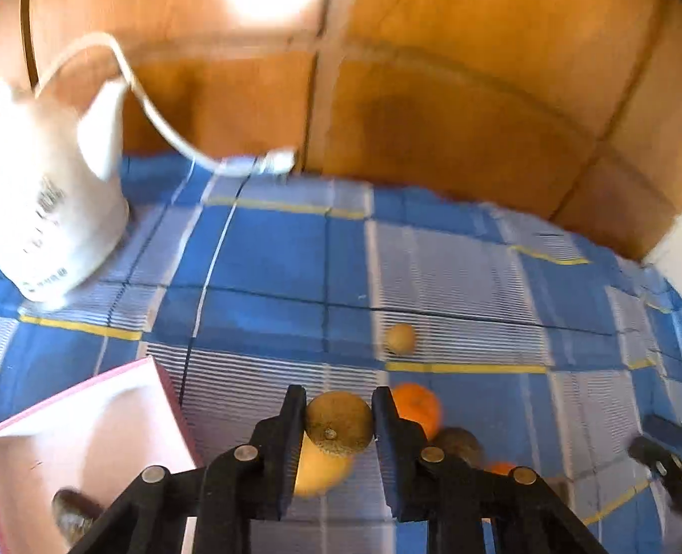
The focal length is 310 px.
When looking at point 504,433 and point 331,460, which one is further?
point 504,433

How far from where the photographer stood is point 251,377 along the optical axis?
0.610ft

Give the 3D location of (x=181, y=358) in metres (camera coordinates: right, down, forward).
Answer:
(-0.108, 0.052, 0.183)

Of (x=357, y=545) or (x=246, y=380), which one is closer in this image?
(x=357, y=545)

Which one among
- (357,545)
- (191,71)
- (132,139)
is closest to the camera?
(357,545)

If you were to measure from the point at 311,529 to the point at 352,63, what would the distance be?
385 millimetres

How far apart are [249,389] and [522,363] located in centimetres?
22.6

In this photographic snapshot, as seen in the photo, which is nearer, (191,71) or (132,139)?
(191,71)

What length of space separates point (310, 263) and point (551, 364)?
24.4 cm

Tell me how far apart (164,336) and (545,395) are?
1.034 feet

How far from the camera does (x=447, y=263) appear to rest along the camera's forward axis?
0.287m

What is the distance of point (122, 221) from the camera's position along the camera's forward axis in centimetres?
23.2

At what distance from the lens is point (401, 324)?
215mm

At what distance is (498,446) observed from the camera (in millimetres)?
183

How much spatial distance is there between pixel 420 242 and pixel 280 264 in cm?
13.8

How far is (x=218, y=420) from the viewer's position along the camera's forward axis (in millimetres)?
164

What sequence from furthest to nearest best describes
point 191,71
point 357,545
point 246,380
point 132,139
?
1. point 132,139
2. point 191,71
3. point 246,380
4. point 357,545

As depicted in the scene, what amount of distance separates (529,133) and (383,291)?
0.284 meters

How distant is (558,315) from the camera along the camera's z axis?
276 millimetres

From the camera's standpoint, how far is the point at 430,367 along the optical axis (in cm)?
21.6

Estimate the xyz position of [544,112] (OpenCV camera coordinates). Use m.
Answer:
(0.246, -0.210, 0.277)

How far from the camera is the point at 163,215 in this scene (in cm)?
27.1

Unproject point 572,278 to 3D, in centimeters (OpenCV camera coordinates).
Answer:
(30.4, -0.9, 32.2)
